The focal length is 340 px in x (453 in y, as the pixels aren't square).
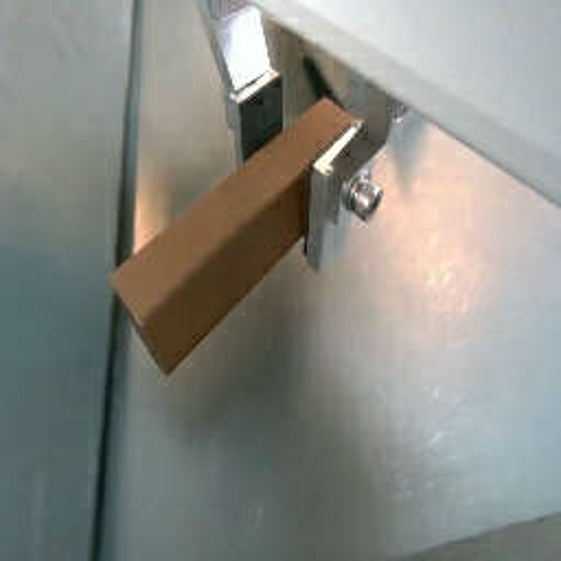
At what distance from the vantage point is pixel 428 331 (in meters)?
0.167

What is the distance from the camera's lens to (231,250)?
0.116m

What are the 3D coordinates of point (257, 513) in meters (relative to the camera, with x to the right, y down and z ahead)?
(-0.007, 0.068, 0.133)

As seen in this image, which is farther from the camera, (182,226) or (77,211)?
(77,211)

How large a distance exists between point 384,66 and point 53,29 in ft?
0.771

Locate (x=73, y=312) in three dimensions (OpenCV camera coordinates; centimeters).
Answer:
(-8.9, 1.1, 15.0)

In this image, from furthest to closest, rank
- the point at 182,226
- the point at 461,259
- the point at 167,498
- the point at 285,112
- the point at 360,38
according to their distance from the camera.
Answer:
the point at 285,112
the point at 461,259
the point at 167,498
the point at 182,226
the point at 360,38

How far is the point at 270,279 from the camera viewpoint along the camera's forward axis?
183 mm

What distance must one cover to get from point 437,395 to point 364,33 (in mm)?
124

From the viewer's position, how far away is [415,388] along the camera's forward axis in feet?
0.506

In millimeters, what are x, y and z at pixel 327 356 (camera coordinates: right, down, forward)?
(25, 27, 162)

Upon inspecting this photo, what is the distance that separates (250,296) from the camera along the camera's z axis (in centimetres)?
17.8

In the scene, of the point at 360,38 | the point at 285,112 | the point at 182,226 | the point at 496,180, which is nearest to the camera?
the point at 360,38

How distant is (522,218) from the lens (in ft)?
0.655

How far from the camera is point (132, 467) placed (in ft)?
0.463

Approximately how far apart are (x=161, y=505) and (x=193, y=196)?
0.432 ft

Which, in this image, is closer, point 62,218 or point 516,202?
point 62,218

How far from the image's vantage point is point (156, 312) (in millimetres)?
104

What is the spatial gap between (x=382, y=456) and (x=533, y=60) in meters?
0.119

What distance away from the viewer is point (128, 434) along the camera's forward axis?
147mm

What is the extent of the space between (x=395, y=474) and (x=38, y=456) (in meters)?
0.134

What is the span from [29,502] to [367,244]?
0.561ft
